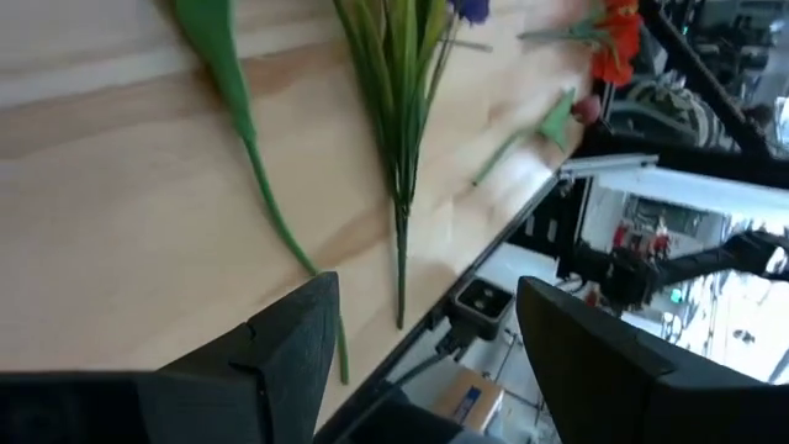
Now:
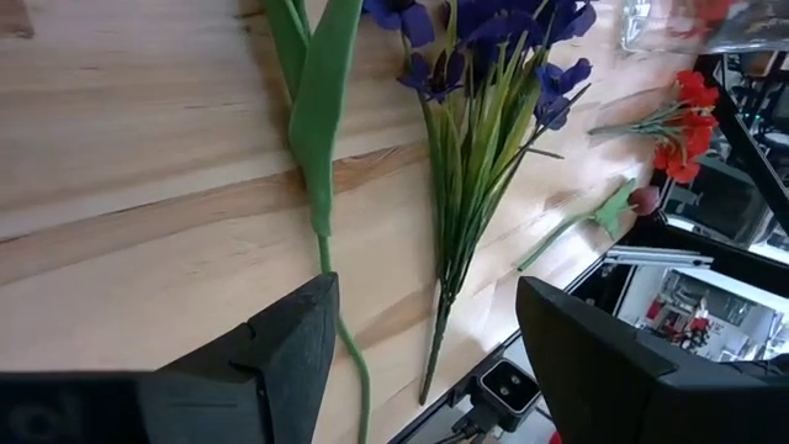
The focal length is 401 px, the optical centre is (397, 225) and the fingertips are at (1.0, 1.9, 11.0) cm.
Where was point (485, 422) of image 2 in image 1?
[465, 335]
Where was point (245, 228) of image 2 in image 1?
[159, 137]
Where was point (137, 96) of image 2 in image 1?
out of view
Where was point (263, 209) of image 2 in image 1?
[175, 114]
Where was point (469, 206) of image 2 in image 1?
[402, 105]
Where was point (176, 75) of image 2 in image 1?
out of view
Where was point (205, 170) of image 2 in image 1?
[93, 64]
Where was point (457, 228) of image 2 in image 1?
[397, 134]
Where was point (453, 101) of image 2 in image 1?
out of view
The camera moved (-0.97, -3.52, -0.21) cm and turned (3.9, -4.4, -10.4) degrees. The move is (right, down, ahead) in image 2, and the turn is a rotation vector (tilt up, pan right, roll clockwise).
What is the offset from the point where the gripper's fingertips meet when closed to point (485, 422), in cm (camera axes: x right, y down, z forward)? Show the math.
In image 1: (465, 335)
Lens distortion: small
Corrected for the turn = (465, 335) rotated by (-3.9, 4.4, 10.4) degrees = (474, 380)
Shift in y = 380 - 422 = -42 px
Pixels from centre = 380 - 225 = 155 px
Depth = (focal length * move down - pixels from centre * move ahead) / shift = (401 * (-3.52) - 155 * (-0.21)) / (-42) = (-1411.52 - (-32.55)) / (-42) = -1378.97 / (-42) = 32.8 cm
Right of the camera: about 7.3 cm
Down from the camera: about 16.3 cm
Offset = (right, down, depth) - fingertips = (7.3, 16.3, 32.8) - (1.0, 1.9, 11.0) = (6.3, 14.4, 21.8) cm
Between the fingers? no
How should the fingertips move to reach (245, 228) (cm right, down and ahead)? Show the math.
In image 1: (159, 137)
Lens distortion: small
Corrected for the turn = (159, 137) rotated by (-3.9, 4.4, 10.4) degrees = (218, 132)
Shift in y = 132 - 228 = -96 px
Pixels from centre = 132 - 225 = -93 px
Depth = (focal length * move down - pixels from centre * move ahead) / shift = (401 * (-3.52) - (-93) * (-0.21)) / (-96) = (-1411.52 - 19.53) / (-96) = -1431.05 / (-96) = 14.9 cm
Right of the camera = (x - centre x) * depth / focal length = (245 - 397) * 14.9 / 401 = -5.6 cm
Down from the camera = (y - centre y) * depth / focal length = (228 - 225) * 14.9 / 401 = 0.1 cm
Offset = (right, down, depth) - fingertips = (-5.6, 0.1, 14.9) - (1.0, 1.9, 11.0) = (-6.6, -1.8, 3.9) cm
Between the fingers? no
